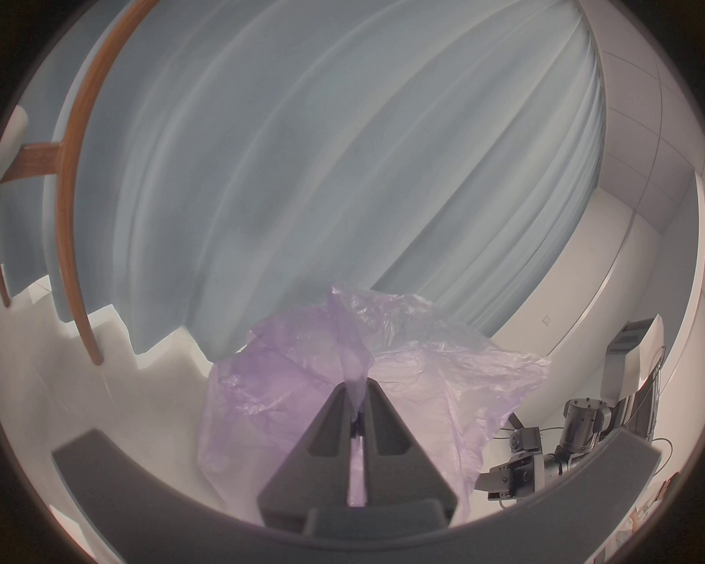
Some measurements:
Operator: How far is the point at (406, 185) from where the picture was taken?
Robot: Roughly 320 millimeters
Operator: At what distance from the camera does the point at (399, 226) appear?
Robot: Roughly 345 millimeters
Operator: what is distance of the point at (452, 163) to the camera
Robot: Roughly 293 millimeters
